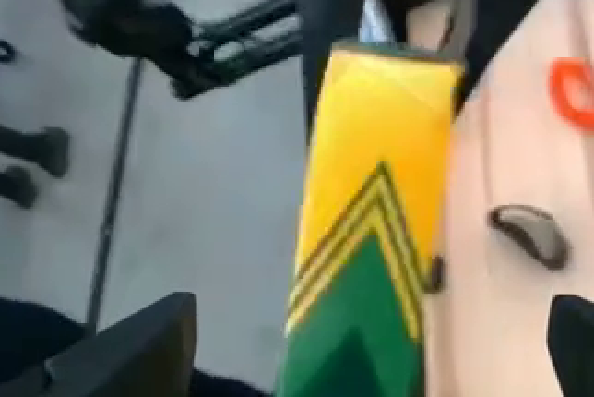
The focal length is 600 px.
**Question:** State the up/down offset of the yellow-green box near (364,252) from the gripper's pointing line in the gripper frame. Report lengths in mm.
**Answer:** 6 mm up

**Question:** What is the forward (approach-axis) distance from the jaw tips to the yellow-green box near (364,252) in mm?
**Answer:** 14 mm

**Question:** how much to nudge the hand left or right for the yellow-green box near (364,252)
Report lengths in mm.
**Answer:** 1 mm to the left

